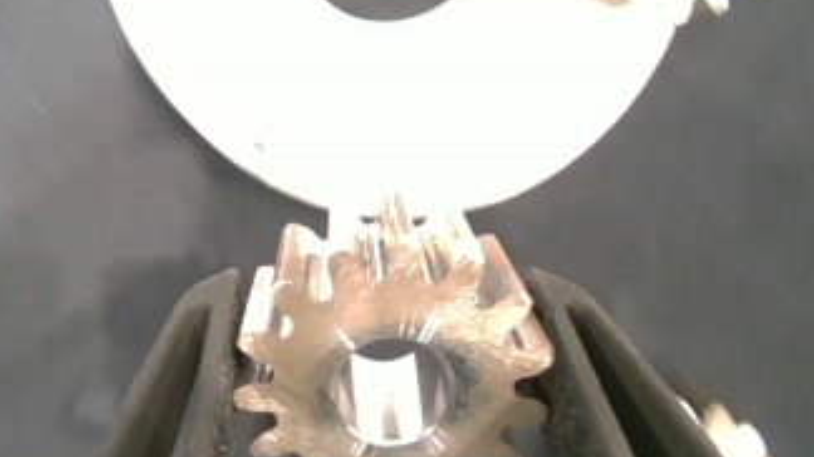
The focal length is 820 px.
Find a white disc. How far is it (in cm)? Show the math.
Location: (435, 106)
Edge pixels: (131, 46), (664, 46)
Size in the image = 664 − 131 = 533 px
True size ≈ 13.0 cm
Depth = focal length × true size / size in the image = 820 × 13.0 / 533 = 20.0 cm
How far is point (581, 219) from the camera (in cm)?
21.3
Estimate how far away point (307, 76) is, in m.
0.201
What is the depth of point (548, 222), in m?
0.213
